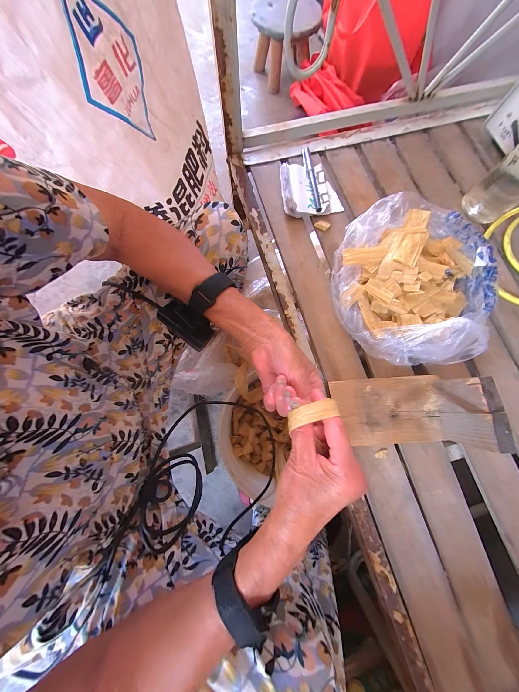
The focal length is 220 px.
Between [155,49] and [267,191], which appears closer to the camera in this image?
[155,49]

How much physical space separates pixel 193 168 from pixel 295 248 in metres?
0.208

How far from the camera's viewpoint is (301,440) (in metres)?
0.203

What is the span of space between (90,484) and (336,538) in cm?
62.1

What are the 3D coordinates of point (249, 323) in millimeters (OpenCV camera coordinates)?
(-12, -26, 258)

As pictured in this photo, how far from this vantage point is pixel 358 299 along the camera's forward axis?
0.335 metres

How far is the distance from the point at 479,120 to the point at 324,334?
0.556m

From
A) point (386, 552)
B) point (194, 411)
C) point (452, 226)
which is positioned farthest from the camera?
point (194, 411)

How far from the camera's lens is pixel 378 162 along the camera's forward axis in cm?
42.3

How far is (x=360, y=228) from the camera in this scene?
34.4 cm

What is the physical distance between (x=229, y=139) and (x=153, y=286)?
31.9cm

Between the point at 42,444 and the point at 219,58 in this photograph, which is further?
the point at 219,58

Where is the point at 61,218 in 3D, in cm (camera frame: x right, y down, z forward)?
(-16.1, -10.4, 17.9)

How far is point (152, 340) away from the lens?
304 millimetres

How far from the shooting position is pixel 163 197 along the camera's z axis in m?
0.323

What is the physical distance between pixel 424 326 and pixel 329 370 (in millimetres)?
131

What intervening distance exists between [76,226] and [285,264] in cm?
27.3

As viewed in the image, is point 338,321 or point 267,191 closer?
point 338,321

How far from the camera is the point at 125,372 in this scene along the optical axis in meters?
0.311

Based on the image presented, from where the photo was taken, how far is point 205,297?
0.254 meters

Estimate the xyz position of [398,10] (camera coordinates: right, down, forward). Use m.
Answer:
(0.447, -1.077, 0.707)

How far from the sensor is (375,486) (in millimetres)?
296

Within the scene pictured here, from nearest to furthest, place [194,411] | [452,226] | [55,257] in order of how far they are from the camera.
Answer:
[55,257], [452,226], [194,411]
